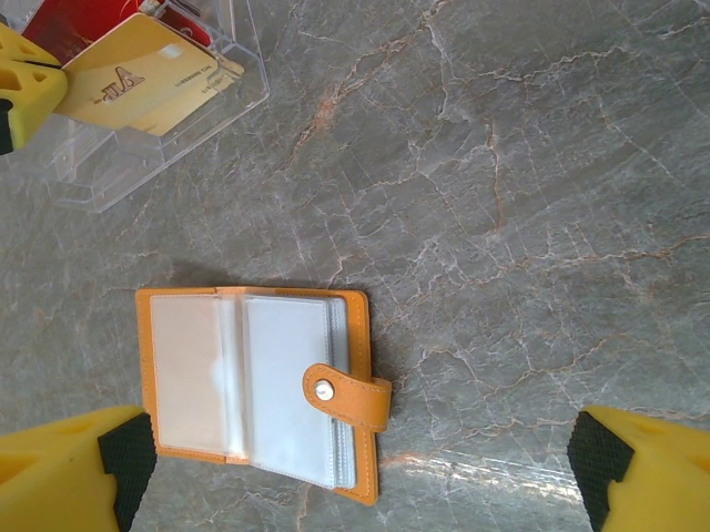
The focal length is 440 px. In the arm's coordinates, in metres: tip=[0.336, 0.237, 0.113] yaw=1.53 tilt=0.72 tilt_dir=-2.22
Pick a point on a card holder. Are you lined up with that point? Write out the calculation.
Card holder: pixel (235, 359)
Going straight down, the gripper lands at: (501, 338)
Gap right in the image ≈ -0.142 m
Gap up in the image ≈ -0.030 m
Image right, in the arm's axes = (cos(yaw), sin(yaw)) = (cos(1.53), sin(1.53)) = (0.041, 0.999)
Image up, in the arm's axes = (-sin(yaw), cos(yaw)) = (-0.999, 0.041)
Move = gap right × image right + gap up × image up = -0.142 × (0.041, 0.999) + (-0.030) × (-0.999, 0.041) = (0.024, -0.143) m
Target = tip + move = (0.336, 0.237) + (0.024, -0.143) = (0.360, 0.094) m
Length of the move = √(0.024² + (-0.143)²) = 0.145 m
Lined up (within 0.02 m)? 0.145 ≥ 0.02, so no
